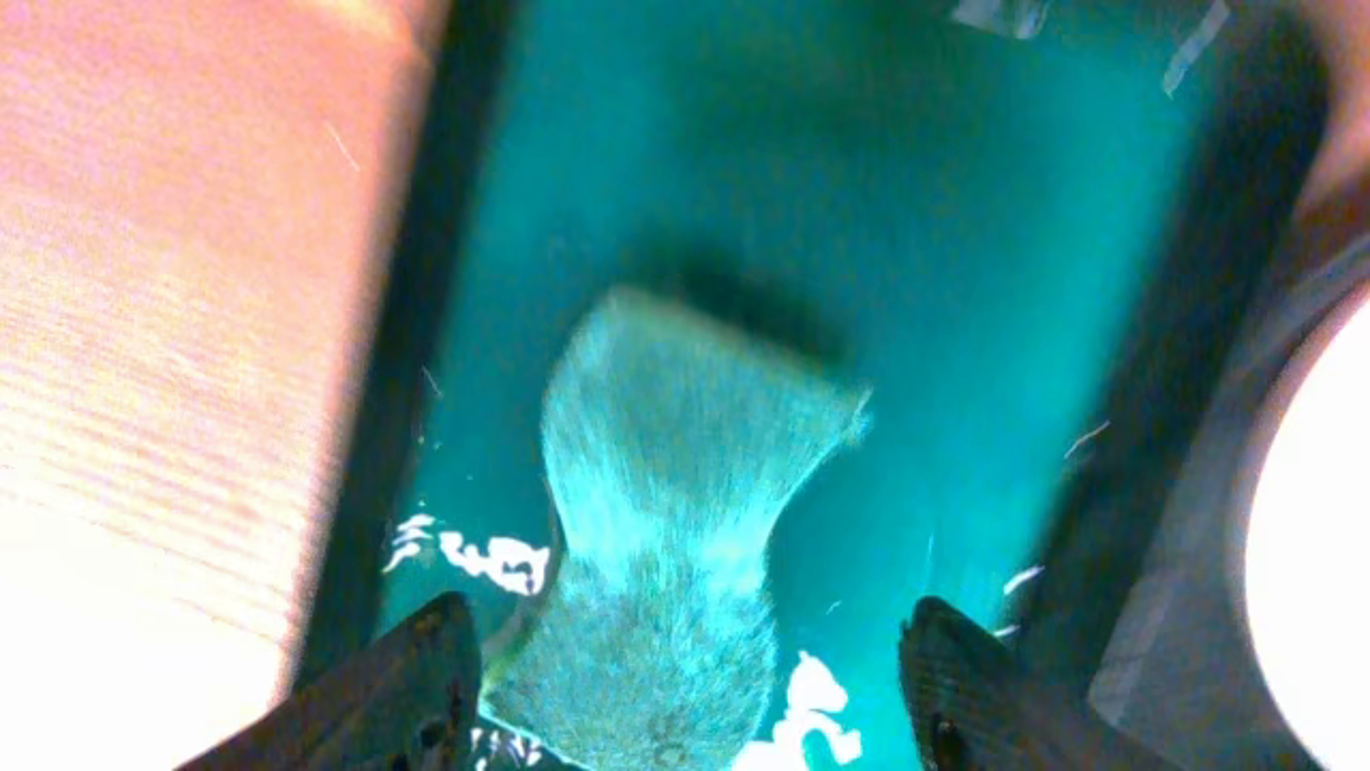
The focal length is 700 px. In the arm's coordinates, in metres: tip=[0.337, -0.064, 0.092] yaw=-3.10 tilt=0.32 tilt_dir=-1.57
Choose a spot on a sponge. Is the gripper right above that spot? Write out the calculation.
Sponge: pixel (675, 463)
Where the gripper would land: (681, 487)
Offset right in the image ≈ -0.001 m
Offset up in the image ≈ 0.005 m
Image right, in the arm's axes = (cos(yaw), sin(yaw)) = (cos(-3.10), sin(-3.10)) = (-0.999, -0.042)
Image up, in the arm's axes = (-sin(yaw), cos(yaw)) = (0.042, -0.999)
Move = offset right × image right + offset up × image up = -0.001 × (-0.999, -0.042) + 0.005 × (0.042, -0.999) = (0.001, -0.005) m
New position = tip + move = (0.337, -0.064) + (0.001, -0.005) = (0.338, -0.069) m
Distance to move = √(0.001² + (-0.005)²) = 0.005 m
Lined up (within 0.02 m)? 0.005 < 0.02, so yes
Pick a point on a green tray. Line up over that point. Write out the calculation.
Green tray: pixel (966, 255)
Where the gripper would land: (681, 487)
Offset right in the image ≈ 0.074 m
Offset up in the image ≈ 0.056 m
Image right, in the arm's axes = (cos(yaw), sin(yaw)) = (cos(-3.10), sin(-3.10)) = (-0.999, -0.042)
Image up, in the arm's axes = (-sin(yaw), cos(yaw)) = (0.042, -0.999)
Move = offset right × image right + offset up × image up = 0.074 × (-0.999, -0.042) + 0.056 × (0.042, -0.999) = (-0.072, -0.059) m
New position = tip + move = (0.337, -0.064) + (-0.072, -0.059) = (0.265, -0.123) m
Distance to move = √((-0.072)² + (-0.059)²) = 0.093 m
Lined up already (within 0.02 m)? 0.093 ≥ 0.02, so no
